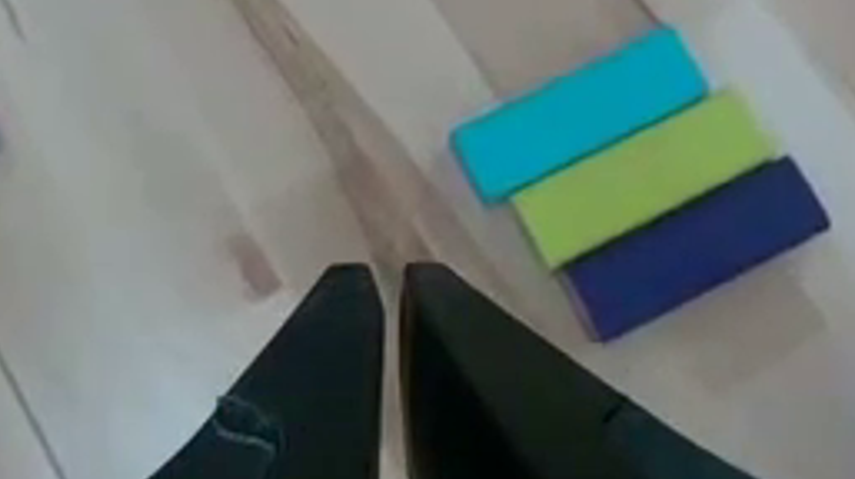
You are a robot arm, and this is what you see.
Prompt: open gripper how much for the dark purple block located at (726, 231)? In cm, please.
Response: 2.4 cm

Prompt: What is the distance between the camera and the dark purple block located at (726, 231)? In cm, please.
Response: 31.4 cm

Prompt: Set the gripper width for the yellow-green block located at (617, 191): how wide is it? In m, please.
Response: 0.025 m

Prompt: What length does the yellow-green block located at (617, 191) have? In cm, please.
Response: 7.6 cm

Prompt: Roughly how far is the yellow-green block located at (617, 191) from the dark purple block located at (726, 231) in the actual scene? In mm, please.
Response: 33 mm

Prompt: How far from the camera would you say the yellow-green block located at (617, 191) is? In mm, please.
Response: 319 mm

